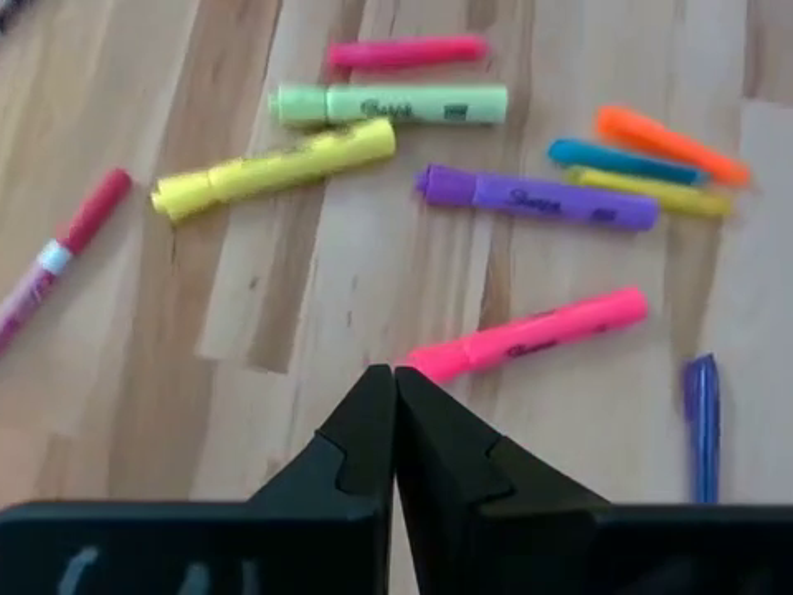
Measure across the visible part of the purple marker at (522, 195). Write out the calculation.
Real size: about 12.3 cm
Edges: (416, 182), (658, 212)
Apparent size = sqrt((658 - 416)^2 + (212 - 182)^2) = 244 px
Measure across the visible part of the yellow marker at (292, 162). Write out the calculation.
Real size: about 12.0 cm
Edges: (153, 205), (392, 132)
Apparent size = sqrt((392 - 153)^2 + (205 - 132)^2) = 250 px
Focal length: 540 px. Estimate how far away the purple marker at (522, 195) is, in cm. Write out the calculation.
Distance = focal length * real size / apparent size = 540 * 12.3 / 244 = 27.2 cm
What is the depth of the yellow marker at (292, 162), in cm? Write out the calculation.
Distance = focal length * real size / apparent size = 540 * 12.0 / 250 = 25.9 cm
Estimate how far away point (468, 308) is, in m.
0.266
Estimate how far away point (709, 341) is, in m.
0.272
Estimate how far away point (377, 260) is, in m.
0.267
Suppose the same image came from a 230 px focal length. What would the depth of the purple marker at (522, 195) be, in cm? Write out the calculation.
Distance = focal length * real size / apparent size = 230 * 12.3 / 244 = 11.6 cm
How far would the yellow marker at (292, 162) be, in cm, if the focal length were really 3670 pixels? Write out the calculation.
Distance = focal length * real size / apparent size = 3670 * 12.0 / 250 = 176.2 cm
